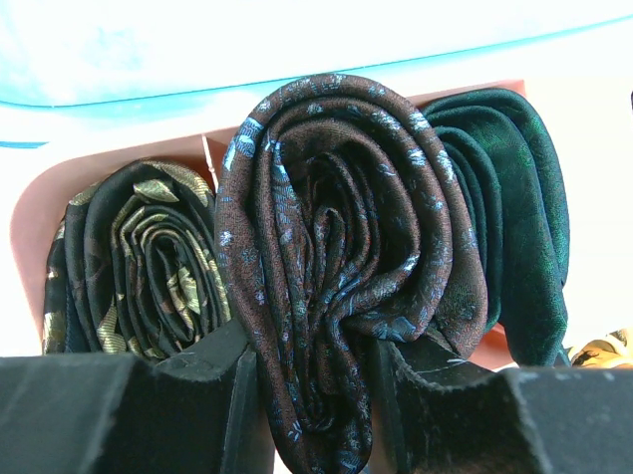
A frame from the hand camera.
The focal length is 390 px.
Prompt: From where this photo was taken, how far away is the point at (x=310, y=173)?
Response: around 10.4 cm

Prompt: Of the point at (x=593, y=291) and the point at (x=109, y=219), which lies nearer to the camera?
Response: the point at (x=109, y=219)

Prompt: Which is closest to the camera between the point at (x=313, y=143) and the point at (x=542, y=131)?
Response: the point at (x=313, y=143)

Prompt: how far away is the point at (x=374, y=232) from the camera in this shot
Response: around 10.1 cm

